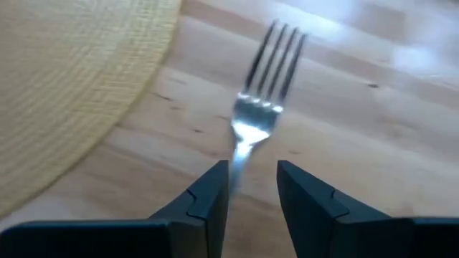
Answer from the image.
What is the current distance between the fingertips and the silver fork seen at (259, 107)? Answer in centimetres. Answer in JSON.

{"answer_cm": 4.5}

